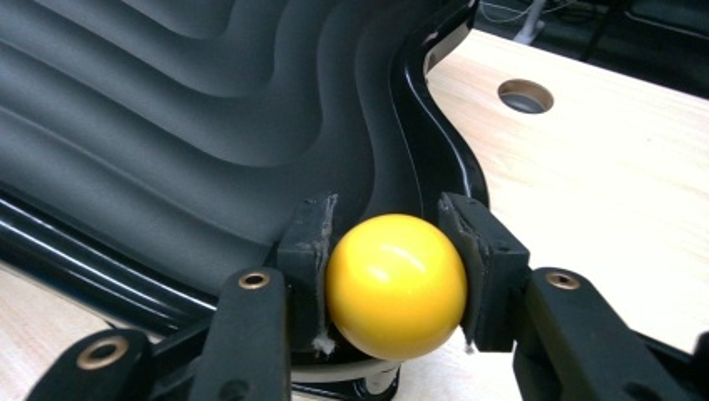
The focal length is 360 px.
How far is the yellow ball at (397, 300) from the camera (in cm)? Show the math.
Physical size ≈ 3.0 cm
Opposite edges: (397, 214), (397, 360)
Size in the image = 360 - 214 = 146 px
Depth = focal length × physical size / size in the image = 360 × 3.0 / 146 = 7.4 cm
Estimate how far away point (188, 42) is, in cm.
14.5
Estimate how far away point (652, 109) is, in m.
0.32
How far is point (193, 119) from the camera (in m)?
0.14
